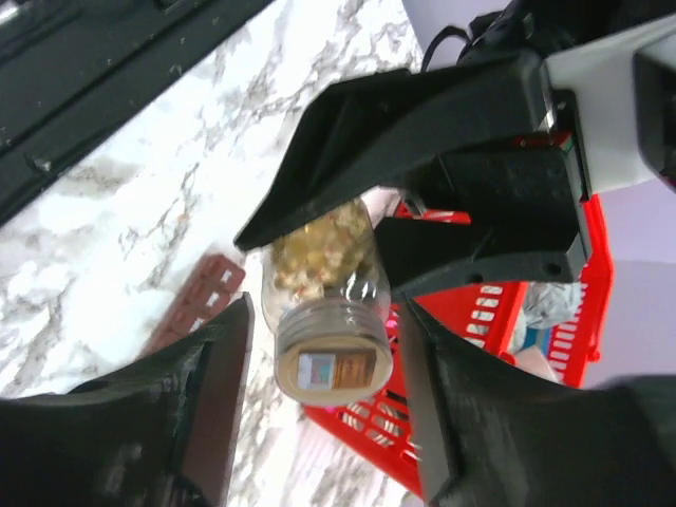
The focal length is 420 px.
the bottle separation from fingertips: 0.012 m
